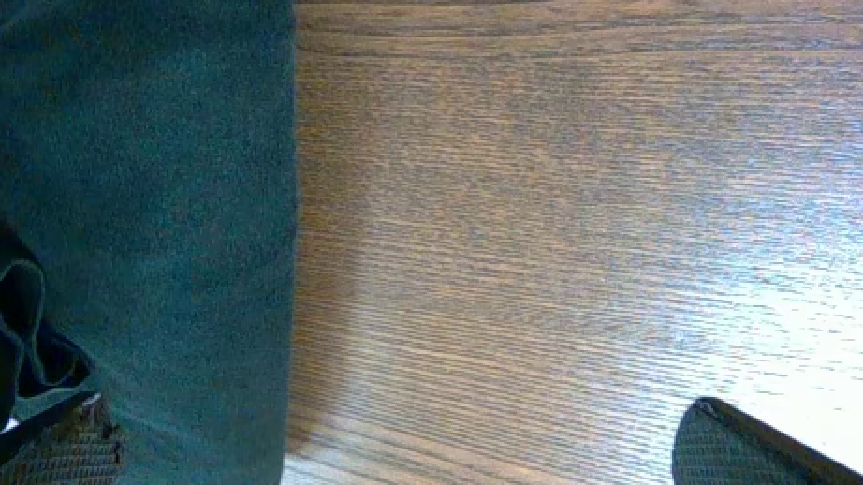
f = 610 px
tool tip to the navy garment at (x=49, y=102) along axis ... 8.8 centimeters
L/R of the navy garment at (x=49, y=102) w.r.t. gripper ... left
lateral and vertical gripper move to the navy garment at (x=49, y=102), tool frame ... left: 9.4 centimeters, up: 2.8 centimeters
